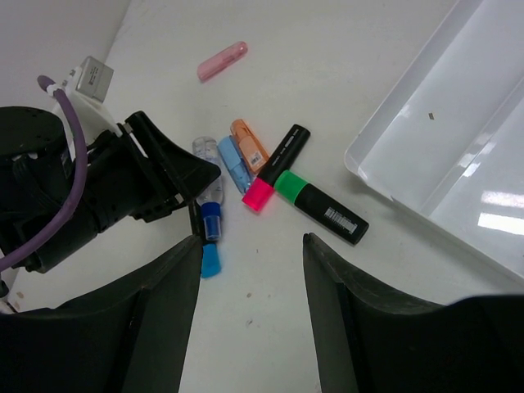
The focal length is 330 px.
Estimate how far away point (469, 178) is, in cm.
25.9
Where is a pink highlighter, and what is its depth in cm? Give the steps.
Pixel: (215, 65)
Opposite edges: (197, 75), (246, 45)
Apparent size = sqrt((246 - 197)**2 + (75 - 45)**2) = 57 px
True size ~ 8.5 cm
Depth = focal length * true size / apparent size = 330 * 8.5 / 57 = 49.2 cm
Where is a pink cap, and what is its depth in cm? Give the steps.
Pixel: (260, 191)
Opposite edges: (249, 207), (266, 183)
Apparent size = sqrt((266 - 249)**2 + (207 - 183)**2) = 29 px
True size ~ 3.1 cm
Depth = focal length * true size / apparent size = 330 * 3.1 / 29 = 35.3 cm
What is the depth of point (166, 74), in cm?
54.1
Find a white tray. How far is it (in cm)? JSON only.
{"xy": [452, 167], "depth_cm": 26.8}
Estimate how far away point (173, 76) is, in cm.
52.9
